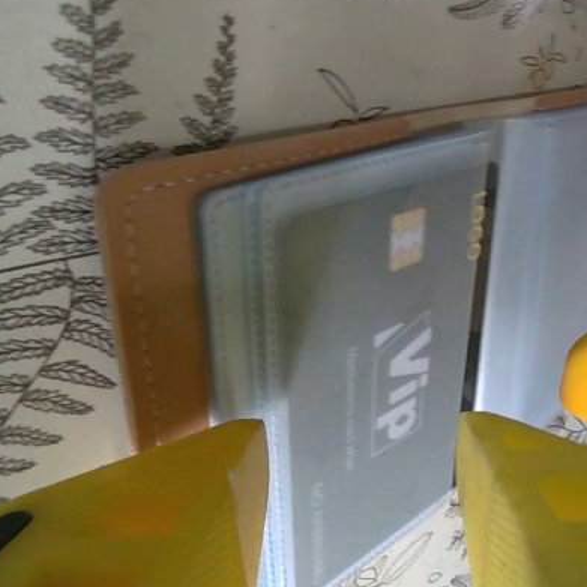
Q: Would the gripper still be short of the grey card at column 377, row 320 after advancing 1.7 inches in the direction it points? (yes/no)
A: no
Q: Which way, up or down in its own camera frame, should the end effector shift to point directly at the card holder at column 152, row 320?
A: up
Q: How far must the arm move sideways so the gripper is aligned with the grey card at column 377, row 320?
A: 0.1 inches right
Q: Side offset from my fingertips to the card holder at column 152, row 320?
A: 1.2 inches left
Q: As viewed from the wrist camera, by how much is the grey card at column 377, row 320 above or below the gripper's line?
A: 0.4 inches up
